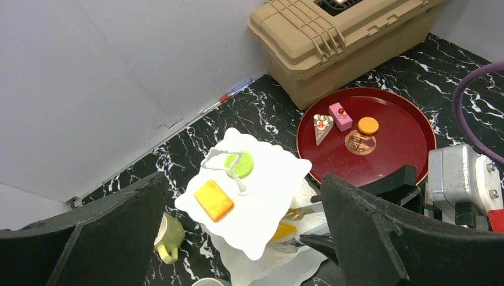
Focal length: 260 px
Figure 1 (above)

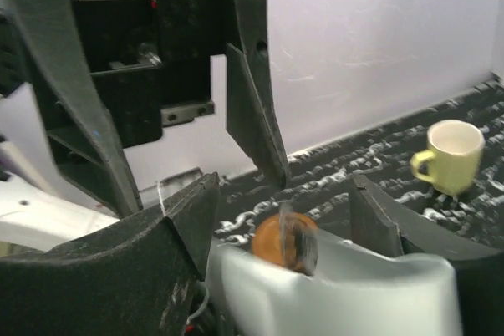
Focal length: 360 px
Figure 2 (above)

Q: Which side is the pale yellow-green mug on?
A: right
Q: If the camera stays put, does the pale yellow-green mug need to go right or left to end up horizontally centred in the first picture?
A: right
